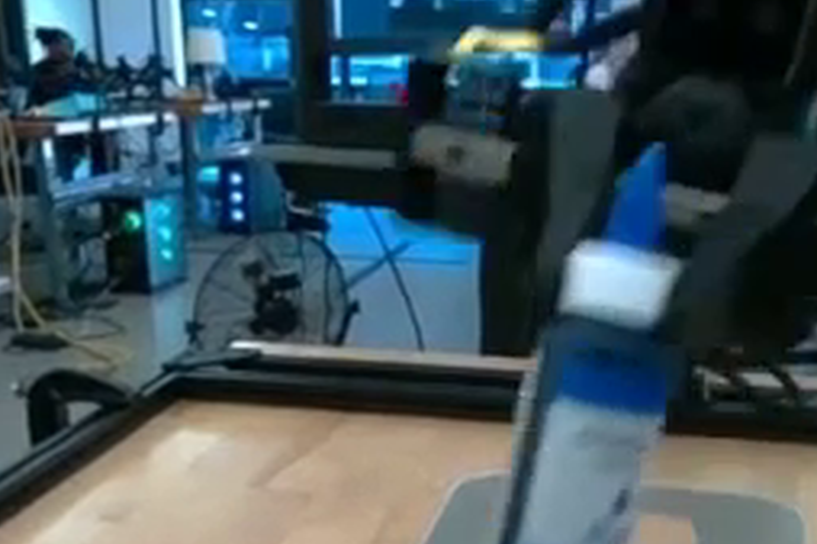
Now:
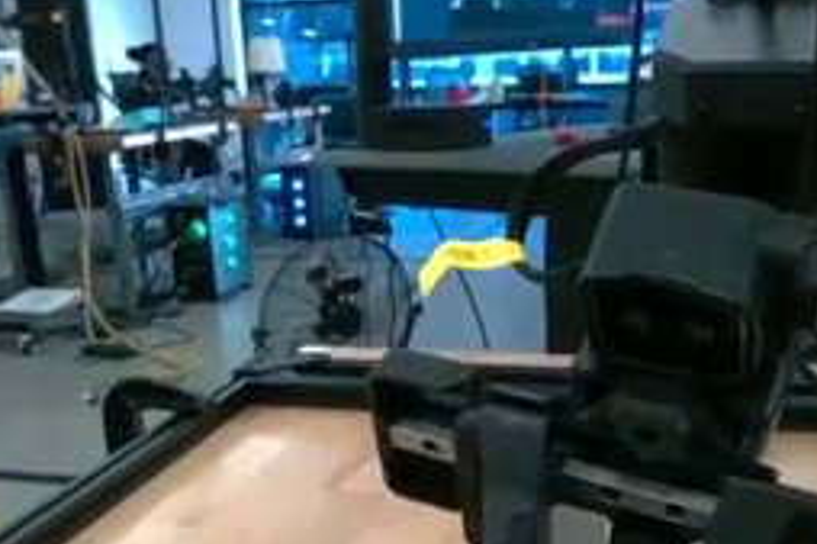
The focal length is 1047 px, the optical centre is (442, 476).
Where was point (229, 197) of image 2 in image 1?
[166, 189]
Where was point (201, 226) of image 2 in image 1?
[135, 218]
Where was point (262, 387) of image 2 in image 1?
[192, 382]
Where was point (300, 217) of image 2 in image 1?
[238, 211]
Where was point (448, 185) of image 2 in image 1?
[388, 183]
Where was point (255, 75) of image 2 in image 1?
[195, 66]
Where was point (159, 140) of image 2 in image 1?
[93, 128]
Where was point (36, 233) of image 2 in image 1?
out of view
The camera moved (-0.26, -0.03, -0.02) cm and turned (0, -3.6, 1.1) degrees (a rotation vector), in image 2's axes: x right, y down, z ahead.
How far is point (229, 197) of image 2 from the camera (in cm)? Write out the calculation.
Match in image 1: (166, 189)
Lens distortion: small
With the camera's turn undone = (166, 189) rotated by (0, 3.6, -1.1) degrees = (230, 198)
Parallax in x = 230 - 229 = 1 px, too small to triangulate
Depth by eye ~ 455.4 cm
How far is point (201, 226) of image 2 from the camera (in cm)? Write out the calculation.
Match in image 1: (135, 218)
Lens distortion: small
With the camera's turn undone = (135, 218) rotated by (0, 3.6, -1.1) degrees = (200, 227)
Parallax in x = 200 - 201 = -1 px, too small to triangulate
Depth by eye ~ 453.5 cm
